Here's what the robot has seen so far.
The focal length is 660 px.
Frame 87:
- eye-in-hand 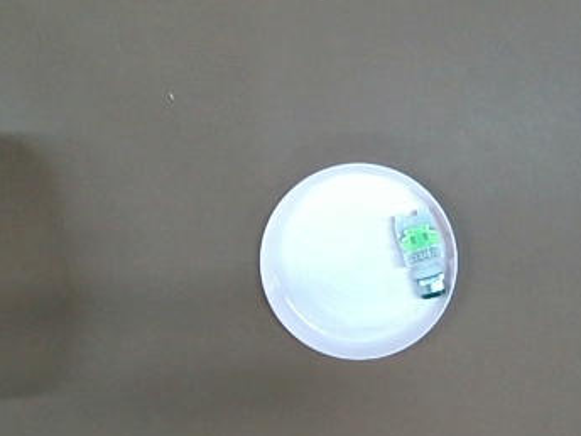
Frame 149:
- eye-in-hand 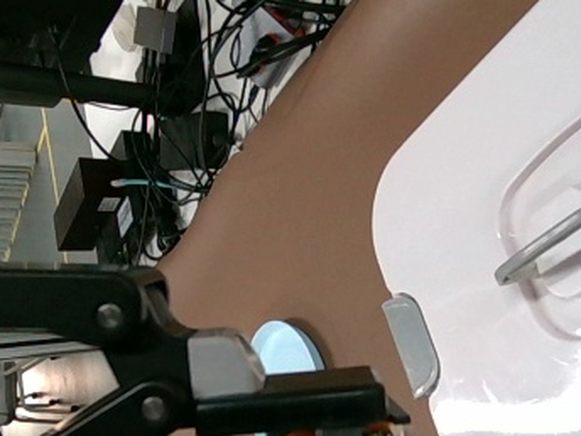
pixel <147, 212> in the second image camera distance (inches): 45.3
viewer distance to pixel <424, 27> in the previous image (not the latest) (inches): 24.0
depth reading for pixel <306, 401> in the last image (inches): 5.9
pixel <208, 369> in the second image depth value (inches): 6.0
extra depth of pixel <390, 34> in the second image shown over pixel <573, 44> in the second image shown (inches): 13.5
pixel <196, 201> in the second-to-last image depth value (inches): 25.1
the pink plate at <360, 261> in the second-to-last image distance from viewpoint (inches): 24.3
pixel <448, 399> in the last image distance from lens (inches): 14.4
